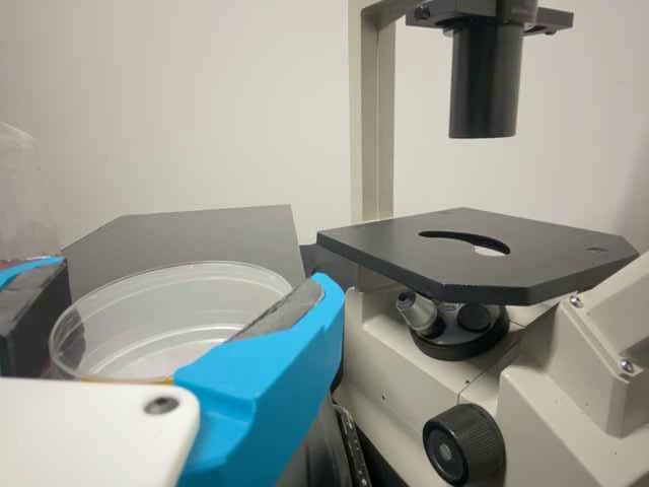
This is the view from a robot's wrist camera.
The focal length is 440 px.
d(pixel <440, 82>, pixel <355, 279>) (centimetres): 77
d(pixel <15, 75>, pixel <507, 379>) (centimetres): 119
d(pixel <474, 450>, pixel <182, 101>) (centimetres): 100
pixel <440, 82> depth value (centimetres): 104
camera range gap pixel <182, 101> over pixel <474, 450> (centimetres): 78
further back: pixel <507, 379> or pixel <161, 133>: pixel <161, 133>
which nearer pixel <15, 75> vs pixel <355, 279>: pixel <355, 279>
